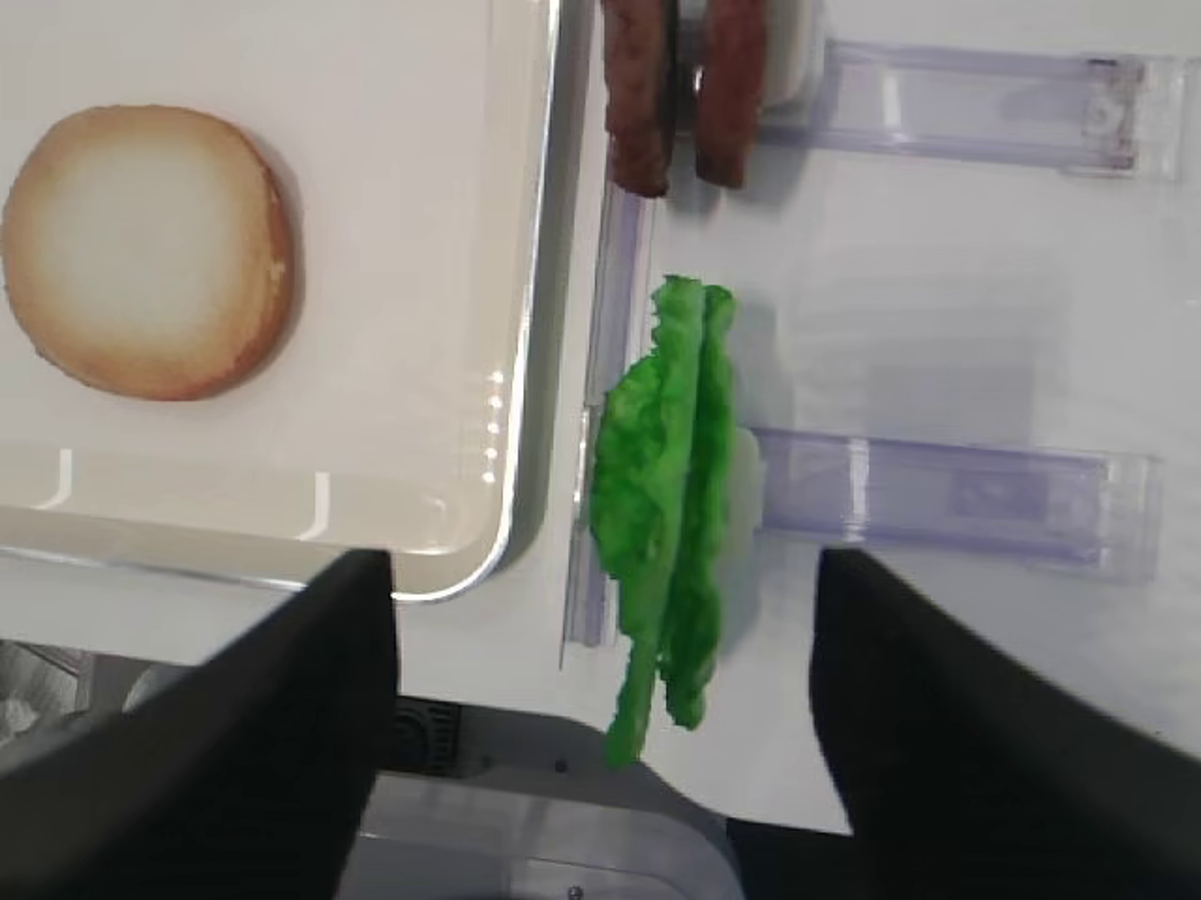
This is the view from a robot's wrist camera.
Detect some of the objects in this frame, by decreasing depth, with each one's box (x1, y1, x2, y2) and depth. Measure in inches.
- white plastic tray: [0, 0, 559, 600], 12.2 in
- toy burger bun: [0, 107, 293, 401], 11.6 in
- brown toy sausage: [694, 0, 769, 189], 8.4 in
- brown toy sausage: [602, 0, 679, 197], 8.3 in
- green toy lettuce: [589, 276, 736, 765], 7.2 in

